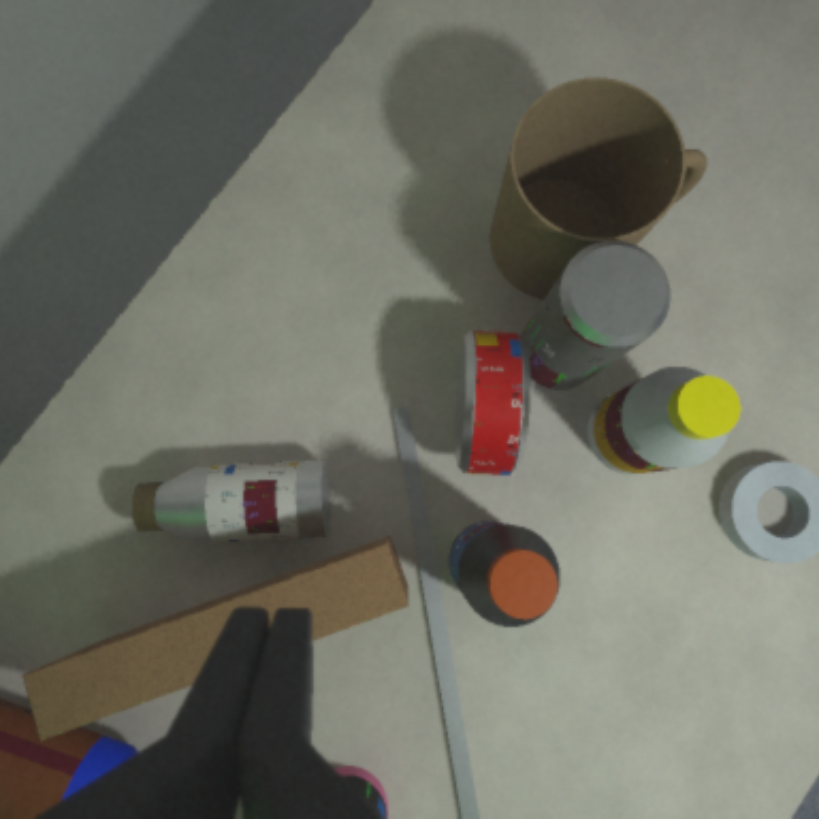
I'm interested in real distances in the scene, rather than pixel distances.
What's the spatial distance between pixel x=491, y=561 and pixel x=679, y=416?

0.114m

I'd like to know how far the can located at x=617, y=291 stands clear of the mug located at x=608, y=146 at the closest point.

0.006m

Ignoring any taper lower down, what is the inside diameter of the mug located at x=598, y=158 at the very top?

0.087m

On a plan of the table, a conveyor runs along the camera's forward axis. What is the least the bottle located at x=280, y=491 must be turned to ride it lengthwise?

85°

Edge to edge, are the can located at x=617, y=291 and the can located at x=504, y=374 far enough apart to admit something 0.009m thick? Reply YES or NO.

NO

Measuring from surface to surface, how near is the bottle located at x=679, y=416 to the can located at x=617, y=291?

0.016m

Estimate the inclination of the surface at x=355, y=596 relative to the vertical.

90°

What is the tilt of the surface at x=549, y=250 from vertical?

1°

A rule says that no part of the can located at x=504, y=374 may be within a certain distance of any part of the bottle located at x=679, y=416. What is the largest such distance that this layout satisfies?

0.051m

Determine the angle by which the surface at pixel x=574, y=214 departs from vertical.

90°

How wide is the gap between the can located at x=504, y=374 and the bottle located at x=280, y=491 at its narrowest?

0.081m

